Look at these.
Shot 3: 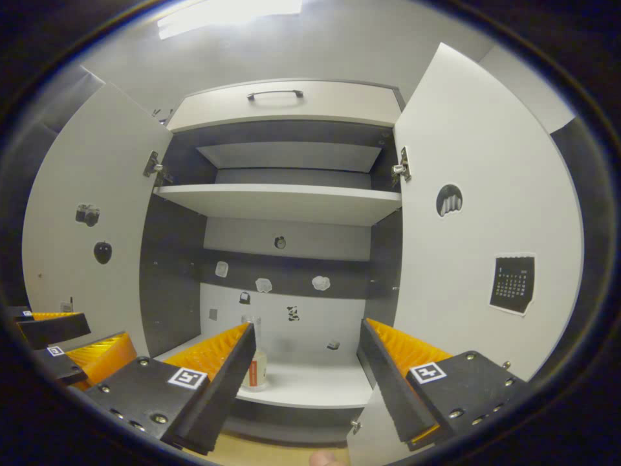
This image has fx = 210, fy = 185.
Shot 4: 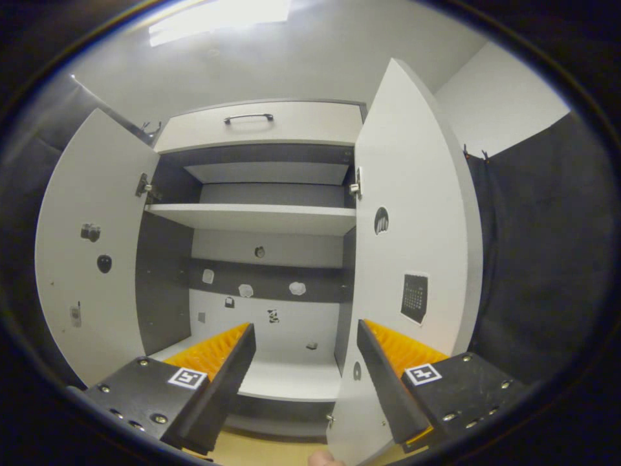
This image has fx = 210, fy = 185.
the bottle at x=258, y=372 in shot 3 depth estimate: 31.5 cm
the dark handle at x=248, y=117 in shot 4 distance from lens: 40.4 cm
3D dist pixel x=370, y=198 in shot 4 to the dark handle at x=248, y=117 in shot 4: 36.1 cm
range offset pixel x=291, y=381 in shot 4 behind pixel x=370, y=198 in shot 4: 9.5 cm
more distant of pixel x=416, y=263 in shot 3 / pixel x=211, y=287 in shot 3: pixel x=211, y=287 in shot 3
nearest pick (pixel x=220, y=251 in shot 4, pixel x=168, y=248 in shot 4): pixel x=168, y=248 in shot 4
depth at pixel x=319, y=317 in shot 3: 55.7 cm
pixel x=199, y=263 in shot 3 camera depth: 56.9 cm
